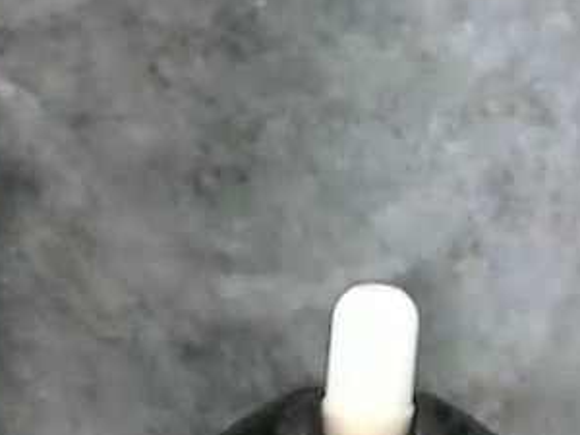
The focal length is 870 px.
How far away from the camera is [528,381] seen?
12.4 centimetres

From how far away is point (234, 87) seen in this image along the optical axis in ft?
0.40

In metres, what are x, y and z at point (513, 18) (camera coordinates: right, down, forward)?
(0.031, -0.028, 0.121)

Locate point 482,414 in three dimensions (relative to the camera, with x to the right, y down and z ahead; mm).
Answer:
(28, 29, 125)

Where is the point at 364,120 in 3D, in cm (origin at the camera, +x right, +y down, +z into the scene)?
(1.0, -1.3, 12.2)

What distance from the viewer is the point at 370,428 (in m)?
0.12

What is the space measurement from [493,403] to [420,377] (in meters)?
0.01

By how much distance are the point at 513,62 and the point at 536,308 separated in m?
0.04

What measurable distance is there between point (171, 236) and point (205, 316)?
12 millimetres

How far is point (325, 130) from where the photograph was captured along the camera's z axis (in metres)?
0.12

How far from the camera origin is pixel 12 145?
124 millimetres

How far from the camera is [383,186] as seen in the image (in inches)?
4.83

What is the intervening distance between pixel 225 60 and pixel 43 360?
0.05 metres

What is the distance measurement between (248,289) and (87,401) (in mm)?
27

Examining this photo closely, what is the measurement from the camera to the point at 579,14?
120mm

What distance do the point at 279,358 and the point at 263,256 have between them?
15 millimetres

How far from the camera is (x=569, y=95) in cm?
12.1

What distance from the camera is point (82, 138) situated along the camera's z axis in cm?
12.4
